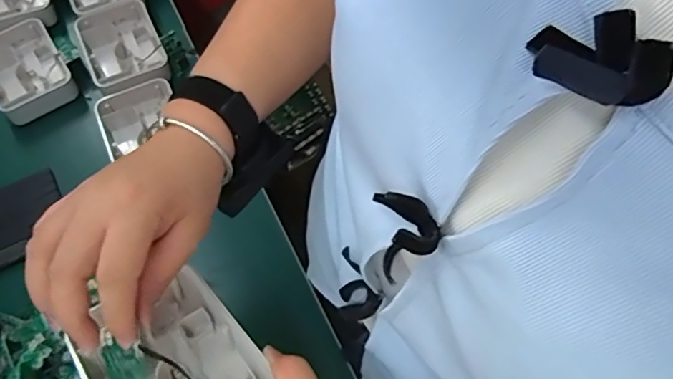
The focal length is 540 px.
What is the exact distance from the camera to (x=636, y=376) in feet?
0.634

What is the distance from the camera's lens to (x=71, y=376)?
0.509 m

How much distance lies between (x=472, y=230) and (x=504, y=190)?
20 millimetres

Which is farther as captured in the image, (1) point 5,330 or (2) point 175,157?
(1) point 5,330

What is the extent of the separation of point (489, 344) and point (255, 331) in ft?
1.657

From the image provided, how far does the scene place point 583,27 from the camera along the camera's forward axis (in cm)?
18.8

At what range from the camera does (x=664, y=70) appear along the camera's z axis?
0.170 meters

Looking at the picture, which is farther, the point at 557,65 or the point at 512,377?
the point at 512,377

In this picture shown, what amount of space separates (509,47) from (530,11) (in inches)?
0.55

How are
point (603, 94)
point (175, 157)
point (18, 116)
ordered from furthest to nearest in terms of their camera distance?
point (18, 116) > point (175, 157) > point (603, 94)

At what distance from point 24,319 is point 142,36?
1.289 ft

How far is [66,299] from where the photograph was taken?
0.274 metres

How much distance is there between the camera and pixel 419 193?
9.77 inches

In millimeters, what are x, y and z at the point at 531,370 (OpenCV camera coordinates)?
(74, 69, 224)

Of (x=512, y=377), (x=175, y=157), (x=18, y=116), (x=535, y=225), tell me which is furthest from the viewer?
(x=18, y=116)

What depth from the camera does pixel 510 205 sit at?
0.219 m

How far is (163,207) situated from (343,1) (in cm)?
14.7

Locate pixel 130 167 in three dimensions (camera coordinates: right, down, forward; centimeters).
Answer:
(-12.2, -1.3, 30.8)

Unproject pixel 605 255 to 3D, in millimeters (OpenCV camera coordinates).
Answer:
(88, 21, 193)

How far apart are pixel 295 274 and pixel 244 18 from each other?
0.429m

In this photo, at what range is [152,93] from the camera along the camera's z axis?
2.224 ft

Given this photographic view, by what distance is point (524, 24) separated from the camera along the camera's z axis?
0.653 feet

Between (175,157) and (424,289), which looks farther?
(175,157)
